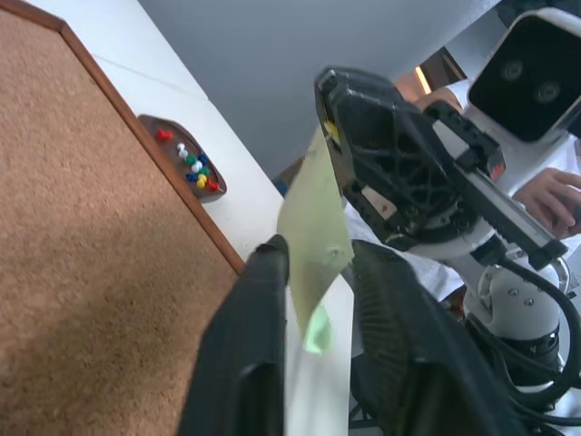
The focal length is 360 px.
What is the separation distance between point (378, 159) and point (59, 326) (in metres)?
0.127

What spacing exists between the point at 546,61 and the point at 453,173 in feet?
0.191

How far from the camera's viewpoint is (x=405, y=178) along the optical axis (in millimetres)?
125

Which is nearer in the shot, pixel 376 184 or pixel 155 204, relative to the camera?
pixel 376 184

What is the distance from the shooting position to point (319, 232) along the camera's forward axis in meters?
0.106

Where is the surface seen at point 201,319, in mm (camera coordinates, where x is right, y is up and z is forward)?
(-49, -55, 197)

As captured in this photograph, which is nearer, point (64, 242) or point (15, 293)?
point (15, 293)

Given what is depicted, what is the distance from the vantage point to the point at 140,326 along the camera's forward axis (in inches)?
6.23

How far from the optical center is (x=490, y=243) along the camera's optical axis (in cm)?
18.1

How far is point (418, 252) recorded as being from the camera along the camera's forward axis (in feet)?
0.569

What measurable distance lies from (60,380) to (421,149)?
0.142 meters

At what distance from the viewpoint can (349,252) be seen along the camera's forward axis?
9.8cm

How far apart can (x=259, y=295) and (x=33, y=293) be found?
0.102 metres

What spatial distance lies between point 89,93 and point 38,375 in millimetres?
201

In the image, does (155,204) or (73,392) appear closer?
(73,392)

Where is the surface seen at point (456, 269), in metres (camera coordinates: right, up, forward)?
(0.115, -0.034, 0.247)

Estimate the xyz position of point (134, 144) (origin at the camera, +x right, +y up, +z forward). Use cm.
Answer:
(-11.2, 5.5, 25.4)

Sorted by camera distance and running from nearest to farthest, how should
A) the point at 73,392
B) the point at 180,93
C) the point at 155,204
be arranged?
the point at 73,392 → the point at 155,204 → the point at 180,93

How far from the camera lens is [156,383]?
14.7cm

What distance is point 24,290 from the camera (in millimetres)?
124

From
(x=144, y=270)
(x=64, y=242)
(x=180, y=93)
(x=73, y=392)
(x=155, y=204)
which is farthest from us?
(x=180, y=93)

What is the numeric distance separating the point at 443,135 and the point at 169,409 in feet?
0.517

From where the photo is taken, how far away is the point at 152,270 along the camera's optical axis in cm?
18.8
